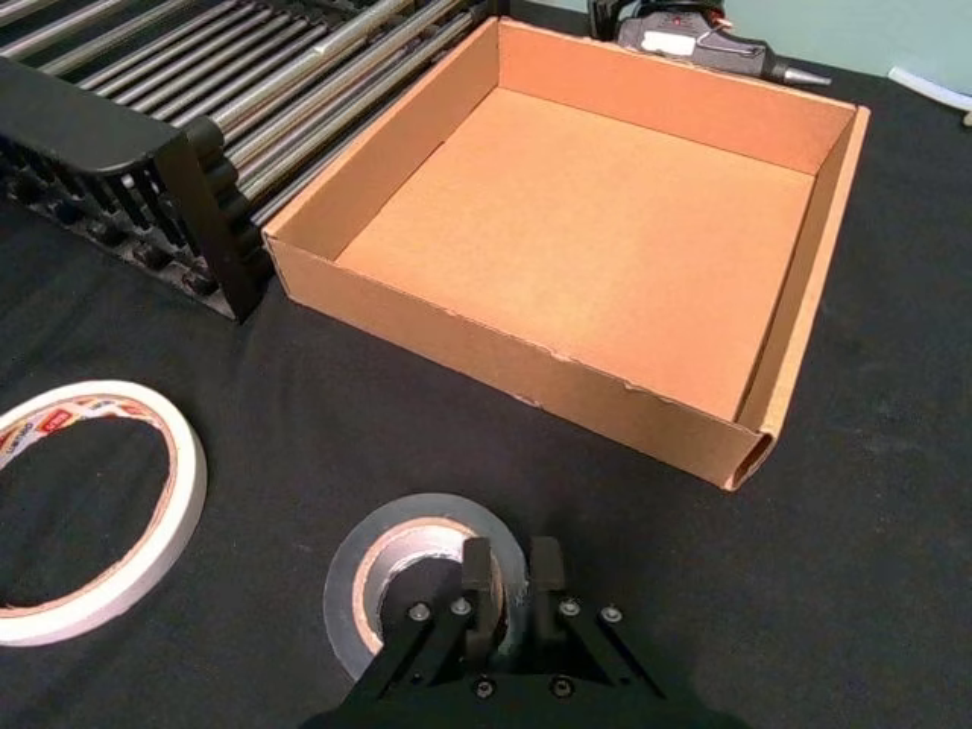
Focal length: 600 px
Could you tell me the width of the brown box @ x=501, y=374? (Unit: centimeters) About 20.2 centimeters across.
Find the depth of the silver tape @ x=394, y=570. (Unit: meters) It's 0.190 meters away.
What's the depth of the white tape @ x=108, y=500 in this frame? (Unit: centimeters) That's 21.3 centimeters.
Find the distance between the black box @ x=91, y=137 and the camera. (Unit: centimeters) Its depth is about 19.2 centimeters.
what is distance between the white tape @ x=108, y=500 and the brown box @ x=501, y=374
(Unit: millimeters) Looks like 149 millimeters.
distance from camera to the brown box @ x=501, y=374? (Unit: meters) Roughly 0.228 meters from the viewpoint.
